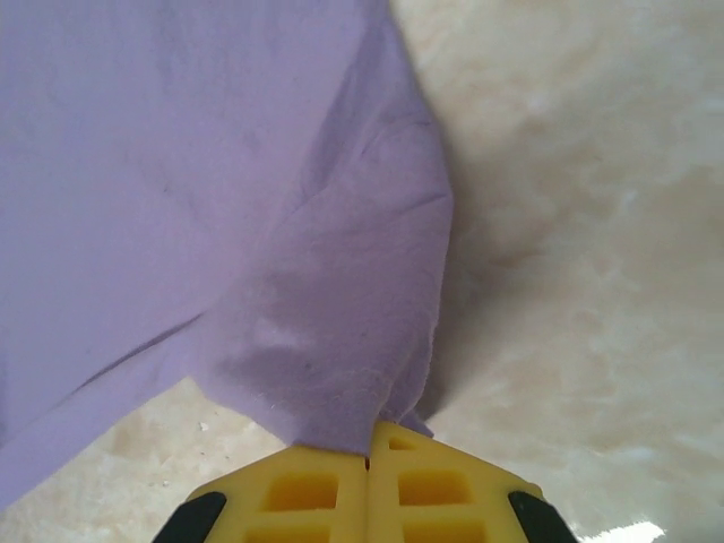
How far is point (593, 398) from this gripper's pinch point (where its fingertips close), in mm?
136

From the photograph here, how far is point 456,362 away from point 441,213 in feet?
0.242

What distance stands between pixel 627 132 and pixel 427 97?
3.90 inches

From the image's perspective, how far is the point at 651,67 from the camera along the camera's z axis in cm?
18.9

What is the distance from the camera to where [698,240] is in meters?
0.175

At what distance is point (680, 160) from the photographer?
0.592 ft

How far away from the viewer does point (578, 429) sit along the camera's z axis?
0.619 feet

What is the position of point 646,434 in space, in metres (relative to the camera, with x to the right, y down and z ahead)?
(0.114, 0.064, 0.177)

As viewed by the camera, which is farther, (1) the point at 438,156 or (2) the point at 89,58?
(2) the point at 89,58

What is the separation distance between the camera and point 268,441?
0.267 metres

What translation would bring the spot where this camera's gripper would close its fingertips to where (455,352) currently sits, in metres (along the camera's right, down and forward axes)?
(0.045, 0.002, 0.125)

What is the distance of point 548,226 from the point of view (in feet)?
0.666

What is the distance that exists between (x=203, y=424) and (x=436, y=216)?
8.09 inches

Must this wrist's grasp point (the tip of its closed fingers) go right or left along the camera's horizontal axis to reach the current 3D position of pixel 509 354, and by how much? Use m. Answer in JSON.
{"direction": "right", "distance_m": 0.068}

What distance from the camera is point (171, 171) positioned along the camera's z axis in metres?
0.318

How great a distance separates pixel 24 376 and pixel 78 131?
219mm

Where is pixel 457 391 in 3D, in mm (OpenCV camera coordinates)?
(46, 56, 215)

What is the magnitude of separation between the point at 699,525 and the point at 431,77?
0.759 ft

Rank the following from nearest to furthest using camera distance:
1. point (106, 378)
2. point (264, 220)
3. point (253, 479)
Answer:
point (253, 479) → point (264, 220) → point (106, 378)

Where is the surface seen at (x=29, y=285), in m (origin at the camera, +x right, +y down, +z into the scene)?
(-0.298, 0.008, 0.395)

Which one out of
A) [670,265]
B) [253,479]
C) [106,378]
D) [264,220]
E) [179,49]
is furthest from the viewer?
[106,378]

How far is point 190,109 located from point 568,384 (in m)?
0.293

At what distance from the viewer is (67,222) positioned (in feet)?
1.235

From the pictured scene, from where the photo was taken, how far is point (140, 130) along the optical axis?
33.5cm

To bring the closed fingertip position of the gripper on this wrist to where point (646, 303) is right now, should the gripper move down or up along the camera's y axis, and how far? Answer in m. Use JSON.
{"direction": "up", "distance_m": 0.024}

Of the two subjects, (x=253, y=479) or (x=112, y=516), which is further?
(x=112, y=516)
